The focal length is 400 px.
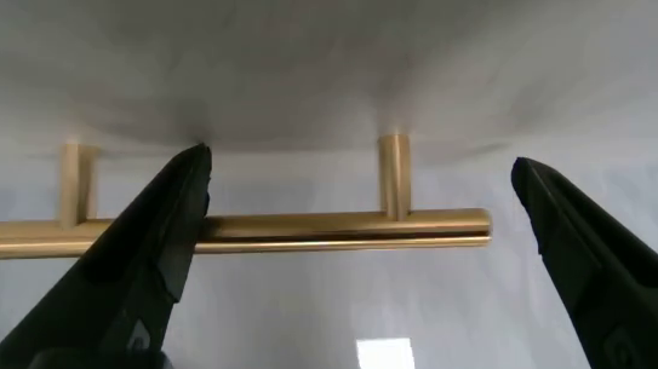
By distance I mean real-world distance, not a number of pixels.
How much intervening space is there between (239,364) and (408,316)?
0.774 feet

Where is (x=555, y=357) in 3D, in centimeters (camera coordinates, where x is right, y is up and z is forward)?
(31.3, -23.9, 53.8)

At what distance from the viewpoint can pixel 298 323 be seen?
53.3 cm

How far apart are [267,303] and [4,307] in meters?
0.346

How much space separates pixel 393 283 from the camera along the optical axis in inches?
21.27

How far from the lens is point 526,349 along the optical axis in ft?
1.765

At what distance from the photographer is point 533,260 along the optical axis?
0.550m

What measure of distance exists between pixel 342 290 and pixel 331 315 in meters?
0.035

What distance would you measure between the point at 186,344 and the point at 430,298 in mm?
334

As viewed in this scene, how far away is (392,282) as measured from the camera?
1.773 feet

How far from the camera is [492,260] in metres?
0.549

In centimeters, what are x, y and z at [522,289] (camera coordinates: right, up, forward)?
(27.1, -14.7, 54.5)

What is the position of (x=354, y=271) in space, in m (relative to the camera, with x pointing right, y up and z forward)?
(0.035, -0.119, 0.540)

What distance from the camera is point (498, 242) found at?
55.2cm

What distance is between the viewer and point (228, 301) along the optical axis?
53.2cm

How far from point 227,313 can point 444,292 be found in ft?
0.969

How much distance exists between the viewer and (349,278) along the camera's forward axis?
0.539m

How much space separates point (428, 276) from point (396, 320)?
73 millimetres
